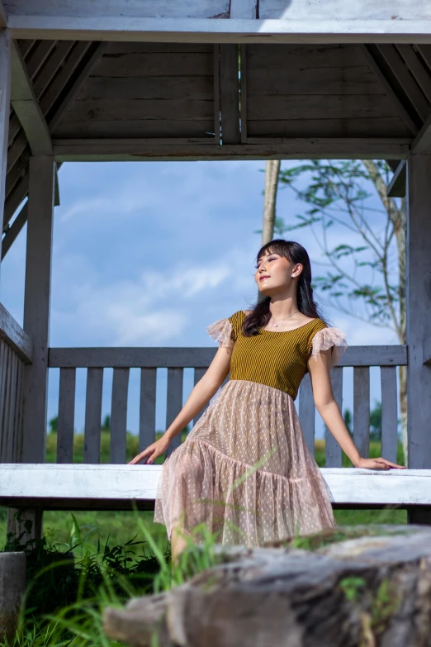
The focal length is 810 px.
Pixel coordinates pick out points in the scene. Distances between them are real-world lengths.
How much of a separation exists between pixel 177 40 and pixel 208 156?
6.17 feet

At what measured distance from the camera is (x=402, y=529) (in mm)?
1662

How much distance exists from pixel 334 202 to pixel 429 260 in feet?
30.8

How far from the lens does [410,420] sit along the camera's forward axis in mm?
5148

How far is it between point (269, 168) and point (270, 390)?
7.53m

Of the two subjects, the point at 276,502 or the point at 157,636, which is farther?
the point at 276,502

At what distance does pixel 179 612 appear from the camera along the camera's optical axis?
125 centimetres

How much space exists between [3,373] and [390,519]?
9.21m

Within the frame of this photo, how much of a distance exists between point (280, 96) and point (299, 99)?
0.42 ft

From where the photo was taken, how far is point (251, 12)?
3613mm

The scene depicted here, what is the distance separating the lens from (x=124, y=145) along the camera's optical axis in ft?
18.0

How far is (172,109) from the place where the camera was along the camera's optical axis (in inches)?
216

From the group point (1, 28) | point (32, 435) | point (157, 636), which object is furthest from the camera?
point (32, 435)

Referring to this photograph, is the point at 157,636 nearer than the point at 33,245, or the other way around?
the point at 157,636

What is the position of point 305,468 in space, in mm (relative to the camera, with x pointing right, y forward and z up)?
(363, 3271, -581)

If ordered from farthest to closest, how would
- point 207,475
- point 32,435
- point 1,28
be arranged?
1. point 32,435
2. point 1,28
3. point 207,475

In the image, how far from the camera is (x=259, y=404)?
3.38 metres

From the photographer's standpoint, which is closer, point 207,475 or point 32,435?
point 207,475

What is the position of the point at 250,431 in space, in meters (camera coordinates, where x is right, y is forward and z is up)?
(0.14, 3.29, -0.44)

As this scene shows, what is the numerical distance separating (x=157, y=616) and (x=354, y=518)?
1097 cm

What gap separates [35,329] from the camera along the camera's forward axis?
534 centimetres

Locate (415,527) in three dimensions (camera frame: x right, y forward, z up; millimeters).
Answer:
(415, 1688, -423)

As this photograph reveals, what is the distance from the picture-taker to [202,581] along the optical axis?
52.2 inches
